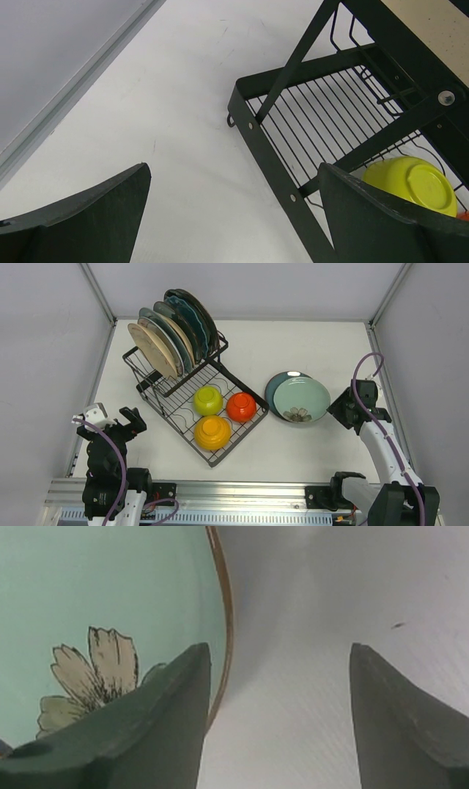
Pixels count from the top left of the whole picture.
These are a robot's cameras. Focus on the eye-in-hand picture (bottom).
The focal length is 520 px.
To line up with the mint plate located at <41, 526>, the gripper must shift left.
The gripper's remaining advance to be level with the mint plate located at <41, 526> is 9.4 cm.
